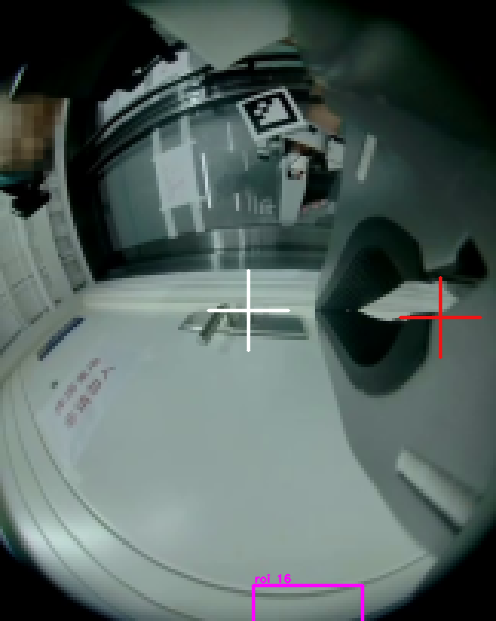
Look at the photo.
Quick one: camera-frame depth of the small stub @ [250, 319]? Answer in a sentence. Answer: The small stub @ [250, 319] sits 14.5 inches from the camera.
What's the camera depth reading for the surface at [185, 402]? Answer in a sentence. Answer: The camera sees the surface at [185, 402] at a depth of 8.3 inches.
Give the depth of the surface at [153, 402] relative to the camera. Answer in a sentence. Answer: The z-distance from the camera to the surface at [153, 402] is 8.1 inches.
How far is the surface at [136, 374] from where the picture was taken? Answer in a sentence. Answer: From where the picture was taken, the surface at [136, 374] is about 10.0 inches away.
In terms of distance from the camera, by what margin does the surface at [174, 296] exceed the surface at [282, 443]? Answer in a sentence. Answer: The distance from the camera to the surface at [174, 296] exceeds that to the surface at [282, 443] by 12.1 inches.
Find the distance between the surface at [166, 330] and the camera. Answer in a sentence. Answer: In camera coordinates, the surface at [166, 330] has a depth of 14.6 inches.
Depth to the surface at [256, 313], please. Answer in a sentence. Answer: The estimated depth of the surface at [256, 313] from the camera is 15.4 inches.
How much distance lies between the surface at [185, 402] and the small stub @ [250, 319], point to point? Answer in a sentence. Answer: The Euclidean distance from the surface at [185, 402] to the small stub @ [250, 319] measures 9.2 inches.
